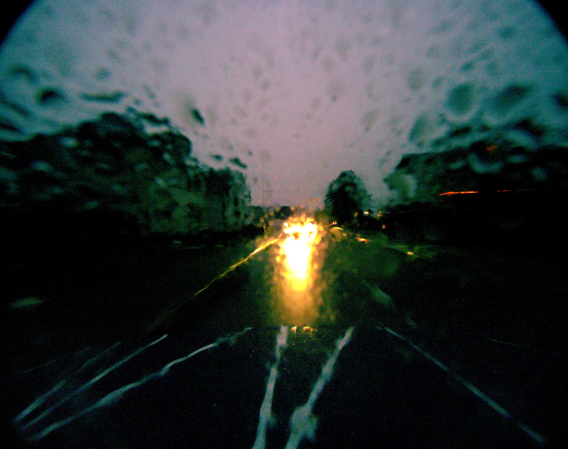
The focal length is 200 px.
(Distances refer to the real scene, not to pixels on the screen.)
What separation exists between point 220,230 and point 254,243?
1235 cm

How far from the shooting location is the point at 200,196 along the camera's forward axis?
64.3 ft

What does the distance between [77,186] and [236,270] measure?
13.1 meters

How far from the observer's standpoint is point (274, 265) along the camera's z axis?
8.39 m

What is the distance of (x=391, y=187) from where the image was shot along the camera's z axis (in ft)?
110

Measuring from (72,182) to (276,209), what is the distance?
2420 inches

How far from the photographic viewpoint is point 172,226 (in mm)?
15256

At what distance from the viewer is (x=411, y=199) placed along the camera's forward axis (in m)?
28.4

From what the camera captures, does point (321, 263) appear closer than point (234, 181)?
Yes

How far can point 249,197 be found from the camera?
38.0m

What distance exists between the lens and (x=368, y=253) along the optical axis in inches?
430

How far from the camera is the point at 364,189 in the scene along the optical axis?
187ft

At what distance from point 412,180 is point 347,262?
25837 millimetres

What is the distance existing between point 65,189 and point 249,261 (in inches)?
530

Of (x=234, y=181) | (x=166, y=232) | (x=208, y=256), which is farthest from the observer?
(x=234, y=181)

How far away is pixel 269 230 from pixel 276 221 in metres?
42.3

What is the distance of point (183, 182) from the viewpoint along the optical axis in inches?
658

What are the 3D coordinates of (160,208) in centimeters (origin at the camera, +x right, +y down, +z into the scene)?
(-877, -128, 1401)

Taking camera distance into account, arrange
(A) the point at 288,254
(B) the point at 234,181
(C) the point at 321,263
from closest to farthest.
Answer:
(C) the point at 321,263 < (A) the point at 288,254 < (B) the point at 234,181

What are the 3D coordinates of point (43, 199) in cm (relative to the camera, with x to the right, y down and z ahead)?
(-1534, -171, 1268)

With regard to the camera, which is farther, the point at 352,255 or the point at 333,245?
the point at 333,245

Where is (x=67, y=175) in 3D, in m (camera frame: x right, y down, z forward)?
(-13.86, -3.26, 12.70)

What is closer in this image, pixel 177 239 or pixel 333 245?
pixel 333 245
